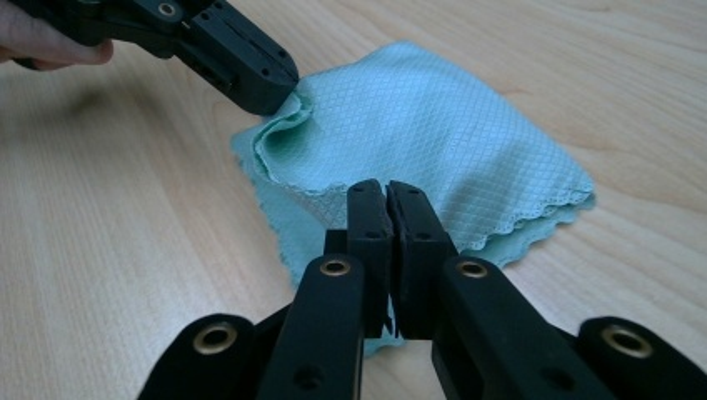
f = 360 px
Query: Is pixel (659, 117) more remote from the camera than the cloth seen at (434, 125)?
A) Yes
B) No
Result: A
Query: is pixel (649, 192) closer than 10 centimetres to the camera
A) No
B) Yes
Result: A
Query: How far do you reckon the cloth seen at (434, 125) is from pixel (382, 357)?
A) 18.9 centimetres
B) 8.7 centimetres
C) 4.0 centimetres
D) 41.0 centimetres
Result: B
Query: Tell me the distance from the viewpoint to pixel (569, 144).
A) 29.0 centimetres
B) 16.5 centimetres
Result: B
